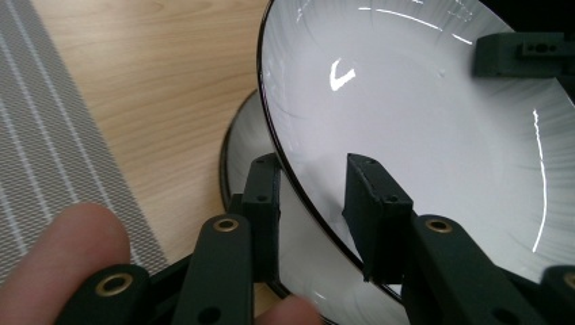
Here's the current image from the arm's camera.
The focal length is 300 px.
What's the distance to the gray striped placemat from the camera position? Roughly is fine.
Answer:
0.16 meters
